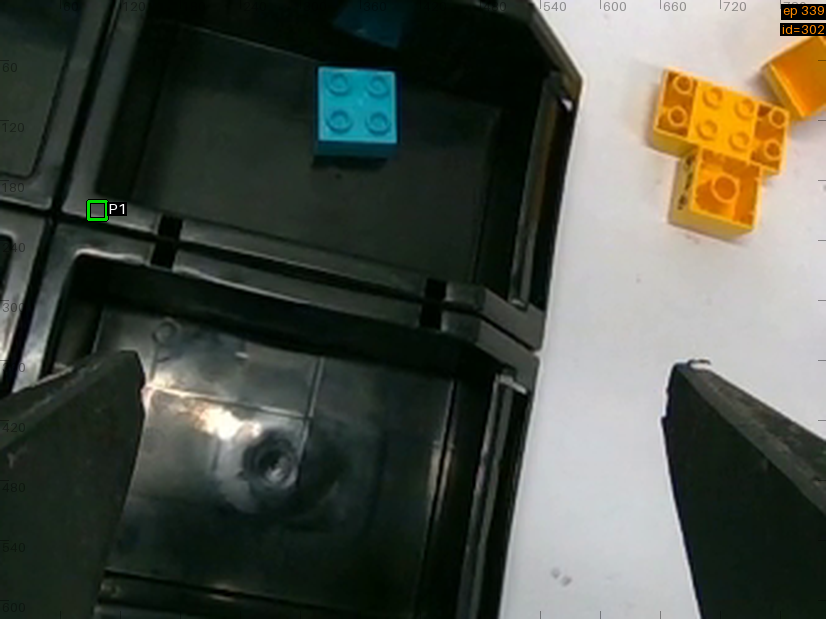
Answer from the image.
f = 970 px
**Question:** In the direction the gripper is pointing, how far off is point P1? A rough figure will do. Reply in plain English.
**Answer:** The axial distance from the jaws to point P1 is 126mm.

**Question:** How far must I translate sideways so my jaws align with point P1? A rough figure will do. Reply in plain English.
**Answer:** To line the gripper up with point P1, it needs to move 102mm left.

